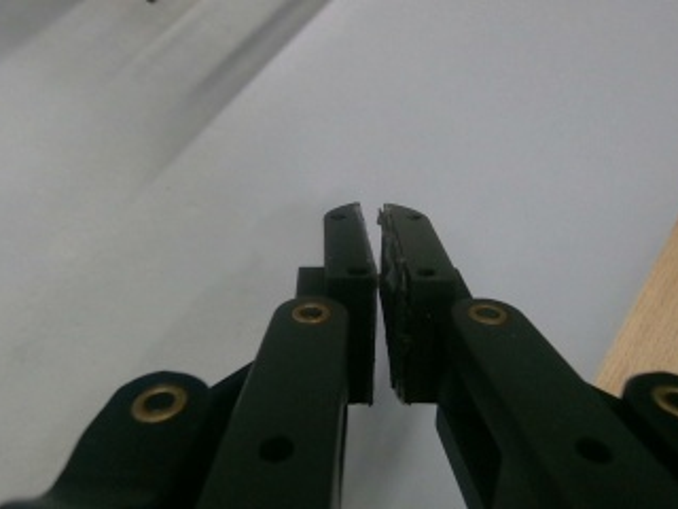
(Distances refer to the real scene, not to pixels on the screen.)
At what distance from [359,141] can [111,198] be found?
0.255 feet

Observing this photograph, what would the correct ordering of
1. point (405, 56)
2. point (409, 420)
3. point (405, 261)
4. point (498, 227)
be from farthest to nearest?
point (405, 56) > point (498, 227) > point (409, 420) > point (405, 261)

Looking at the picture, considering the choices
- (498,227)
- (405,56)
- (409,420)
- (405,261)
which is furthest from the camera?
(405,56)

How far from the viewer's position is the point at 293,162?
14.4cm

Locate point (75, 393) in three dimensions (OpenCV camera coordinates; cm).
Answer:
(-6.8, 3.6, 11.8)

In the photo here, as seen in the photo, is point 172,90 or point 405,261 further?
point 172,90

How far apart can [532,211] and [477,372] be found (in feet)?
0.303

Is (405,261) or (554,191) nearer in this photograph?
(405,261)

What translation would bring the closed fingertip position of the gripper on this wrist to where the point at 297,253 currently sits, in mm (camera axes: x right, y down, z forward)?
(-17, 4, 26)

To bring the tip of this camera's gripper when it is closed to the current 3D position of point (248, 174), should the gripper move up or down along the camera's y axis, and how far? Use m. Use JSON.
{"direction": "up", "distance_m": 0.020}

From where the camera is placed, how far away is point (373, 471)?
0.115 m

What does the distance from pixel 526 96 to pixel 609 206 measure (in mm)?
46

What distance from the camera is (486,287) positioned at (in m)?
0.134

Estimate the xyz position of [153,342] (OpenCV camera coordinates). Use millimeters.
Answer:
(-50, 24, 124)

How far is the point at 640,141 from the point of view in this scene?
0.506ft

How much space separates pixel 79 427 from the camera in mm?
116

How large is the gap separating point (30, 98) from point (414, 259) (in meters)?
0.138

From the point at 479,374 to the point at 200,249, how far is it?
9.3 cm

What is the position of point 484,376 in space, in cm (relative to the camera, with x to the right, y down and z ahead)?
(2.0, 1.7, 6.4)

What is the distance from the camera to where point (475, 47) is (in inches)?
6.43

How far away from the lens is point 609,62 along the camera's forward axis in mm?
165

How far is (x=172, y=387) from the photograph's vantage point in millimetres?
64

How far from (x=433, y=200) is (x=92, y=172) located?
10.5cm

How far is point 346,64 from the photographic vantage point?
158 millimetres

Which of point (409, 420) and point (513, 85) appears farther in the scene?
point (513, 85)

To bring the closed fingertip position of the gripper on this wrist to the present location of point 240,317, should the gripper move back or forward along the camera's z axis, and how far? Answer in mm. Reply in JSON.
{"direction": "forward", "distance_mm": 19}

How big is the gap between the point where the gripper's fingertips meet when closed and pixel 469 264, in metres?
0.044
